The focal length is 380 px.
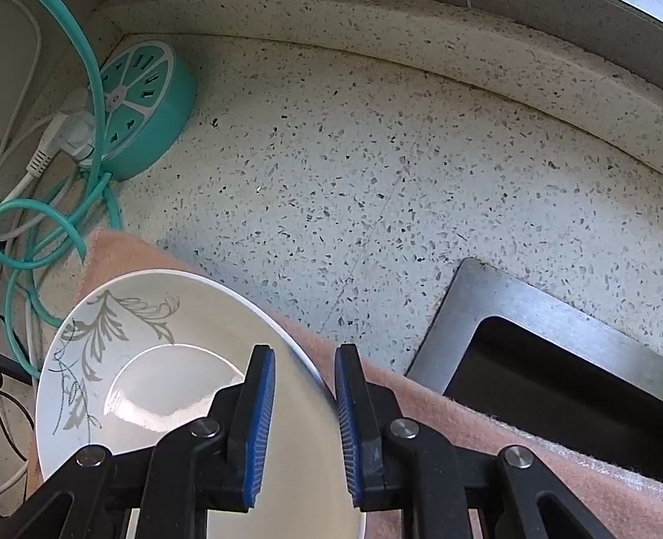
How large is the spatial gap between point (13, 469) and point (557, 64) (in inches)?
20.98

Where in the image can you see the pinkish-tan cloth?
[609, 508]

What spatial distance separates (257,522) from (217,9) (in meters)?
0.313

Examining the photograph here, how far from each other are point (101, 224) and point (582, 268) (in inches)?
12.39

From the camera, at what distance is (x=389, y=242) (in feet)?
0.614

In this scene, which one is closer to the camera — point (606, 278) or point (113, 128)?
point (606, 278)

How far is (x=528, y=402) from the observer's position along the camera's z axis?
156mm

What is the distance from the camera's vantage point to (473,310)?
168 millimetres

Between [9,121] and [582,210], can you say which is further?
[9,121]

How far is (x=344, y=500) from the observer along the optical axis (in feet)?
0.380

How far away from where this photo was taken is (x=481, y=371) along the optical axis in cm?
16.5

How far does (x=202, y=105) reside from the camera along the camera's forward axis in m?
0.240

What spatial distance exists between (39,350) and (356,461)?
304mm

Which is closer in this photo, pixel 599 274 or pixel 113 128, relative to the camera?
pixel 599 274

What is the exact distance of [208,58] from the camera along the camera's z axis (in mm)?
250

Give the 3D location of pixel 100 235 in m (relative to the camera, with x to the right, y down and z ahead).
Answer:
(-0.128, -0.019, 0.180)

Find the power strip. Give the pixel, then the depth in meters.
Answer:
[143,103], 0.219 meters

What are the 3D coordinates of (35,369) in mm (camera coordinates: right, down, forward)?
(-237, 84, 228)

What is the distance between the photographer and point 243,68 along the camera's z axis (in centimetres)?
23.7
